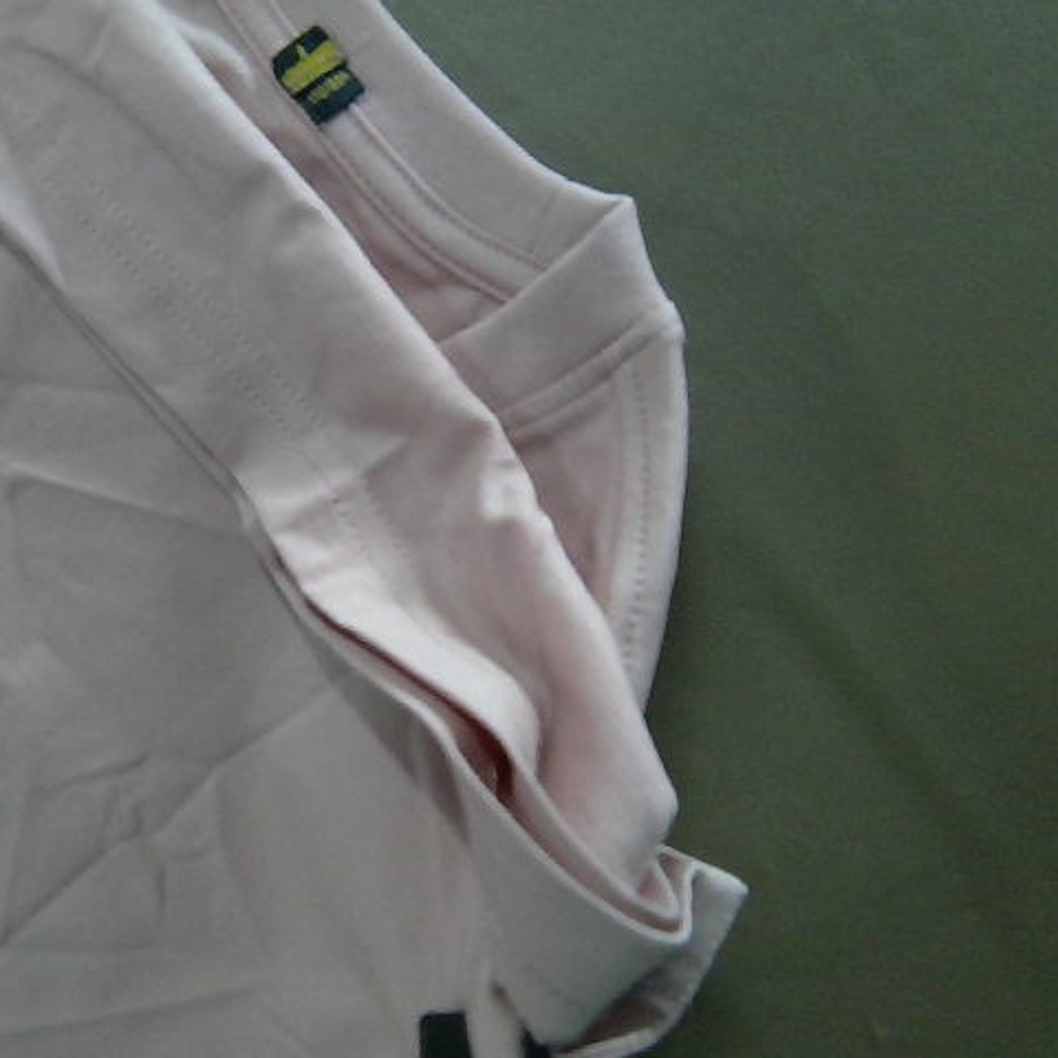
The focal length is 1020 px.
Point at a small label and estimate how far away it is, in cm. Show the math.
Location: (320, 73)
Edges: (290, 41), (347, 109)
Size in the image = sqrt((347 - 290)^2 + (109 - 41)^2) = 89 px
True size: about 1.7 cm
Distance = focal length * true size / size in the image = 1020 * 1.7 / 89 = 19.5 cm
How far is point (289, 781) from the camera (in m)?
0.195
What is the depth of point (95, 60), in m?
0.191
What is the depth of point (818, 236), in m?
0.187
